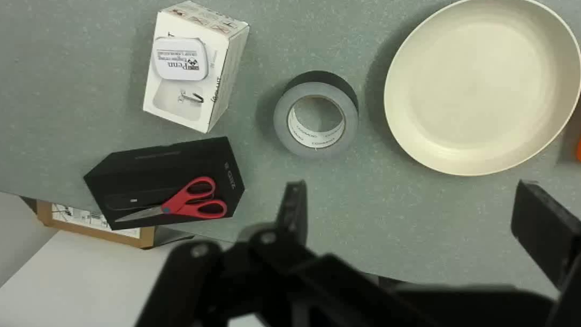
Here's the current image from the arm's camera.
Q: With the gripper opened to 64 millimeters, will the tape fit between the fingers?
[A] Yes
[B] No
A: B
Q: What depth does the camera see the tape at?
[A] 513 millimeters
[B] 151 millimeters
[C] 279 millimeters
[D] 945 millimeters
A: A
